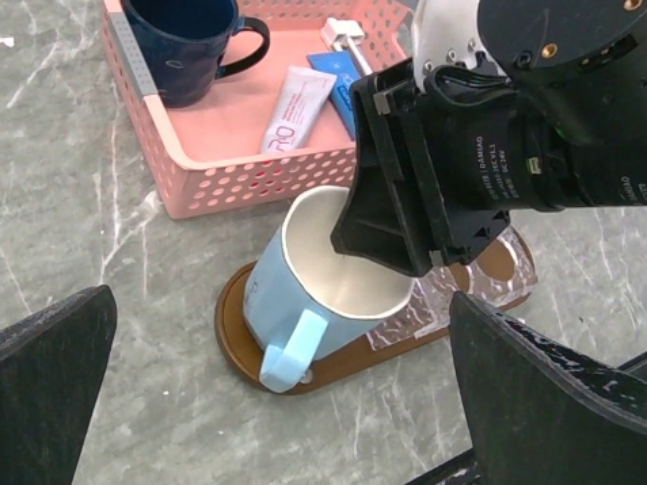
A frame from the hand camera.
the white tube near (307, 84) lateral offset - 6 mm right
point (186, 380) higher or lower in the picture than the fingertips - lower
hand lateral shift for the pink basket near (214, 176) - 57 mm left
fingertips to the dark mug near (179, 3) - 413 mm
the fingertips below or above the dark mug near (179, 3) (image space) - below
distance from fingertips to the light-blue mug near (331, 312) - 155 mm
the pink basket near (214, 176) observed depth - 401 mm
